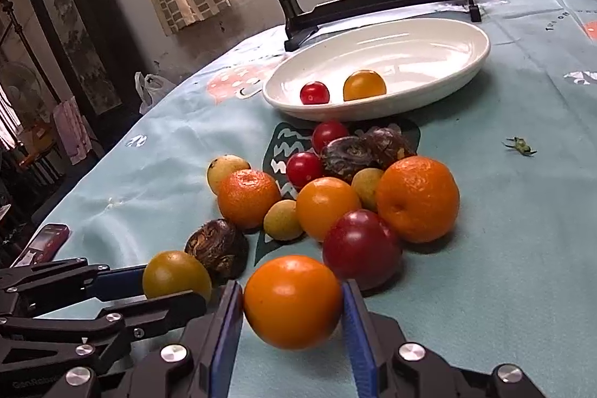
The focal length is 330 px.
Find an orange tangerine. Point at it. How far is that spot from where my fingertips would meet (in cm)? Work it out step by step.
Where the fingertips would meet: pixel (297, 297), depth ≈ 12.9 cm
Orange tangerine: pixel (292, 300), depth ≈ 10.7 cm
Ahead = object depth − fingertip depth = 10.7 − 12.9 = -2.2 cm
Right of the fingertips ≈ -0.2 cm
Down from the fingertips ≈ -0.5 cm
Straight-line distance = √(ahead² + right² + down²) = √((-2.2)² + (-0.2)² + (-0.5)²) = 2.3 cm
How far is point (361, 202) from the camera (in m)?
0.20
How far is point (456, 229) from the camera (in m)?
0.17
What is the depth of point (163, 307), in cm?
14.6
